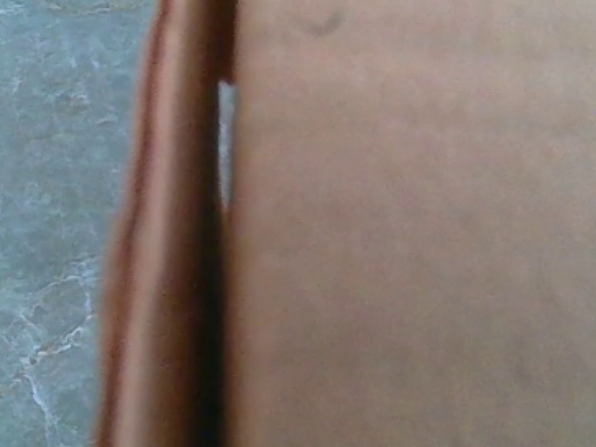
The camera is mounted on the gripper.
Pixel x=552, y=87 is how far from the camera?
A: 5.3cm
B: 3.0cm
A
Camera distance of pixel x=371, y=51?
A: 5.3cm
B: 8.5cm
A
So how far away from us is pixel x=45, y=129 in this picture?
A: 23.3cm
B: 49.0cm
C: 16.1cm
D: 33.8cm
A
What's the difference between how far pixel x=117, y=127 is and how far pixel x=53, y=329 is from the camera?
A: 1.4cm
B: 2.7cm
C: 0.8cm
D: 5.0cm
D
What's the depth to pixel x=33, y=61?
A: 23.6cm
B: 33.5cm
A
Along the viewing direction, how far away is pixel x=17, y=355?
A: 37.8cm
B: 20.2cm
B
